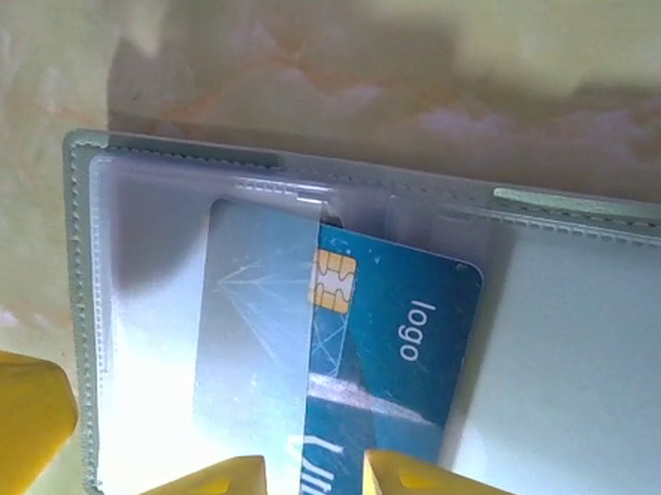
The holder near (628, 373) is less than 5.3 centimeters from camera, true? Yes or no? -> no
How far away does the card near (397, 388) sit from the point where this was shot? -> 10.8 centimeters
The surface at (32, 342): more than 11 centimeters from the lens or not? Yes or no? -> yes
which of the surface at (88, 298) and the surface at (588, 149) does the camera see from farther away -> the surface at (88, 298)
Along the viewing direction, how far away is the surface at (281, 127)? -> 12.0 centimeters
From the camera, how far is the surface at (613, 49)? -> 9.2 centimeters
Tell me if the surface at (357, 404) is farther away than the surface at (70, 213). Yes or no? -> no
